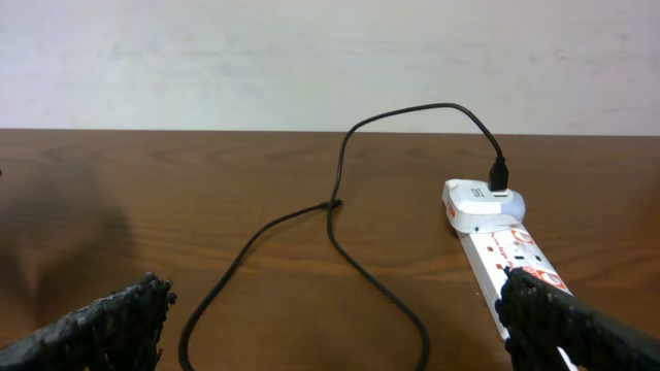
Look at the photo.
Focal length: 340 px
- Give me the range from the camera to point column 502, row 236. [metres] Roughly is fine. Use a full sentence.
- The z-distance from the camera to point column 502, row 236 is 0.31 m.
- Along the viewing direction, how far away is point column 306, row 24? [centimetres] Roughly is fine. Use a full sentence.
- Relative to the camera, point column 306, row 24 sits at a depth of 52 cm.
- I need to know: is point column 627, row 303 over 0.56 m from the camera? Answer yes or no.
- No
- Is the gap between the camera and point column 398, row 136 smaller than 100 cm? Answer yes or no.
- Yes
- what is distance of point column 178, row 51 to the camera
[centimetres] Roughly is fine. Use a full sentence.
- Measured from the camera, point column 178, row 51 is 56 cm away.
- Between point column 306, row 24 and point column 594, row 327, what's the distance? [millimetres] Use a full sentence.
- A string stretched from point column 306, row 24 to point column 594, row 327 would measure 536 mm.
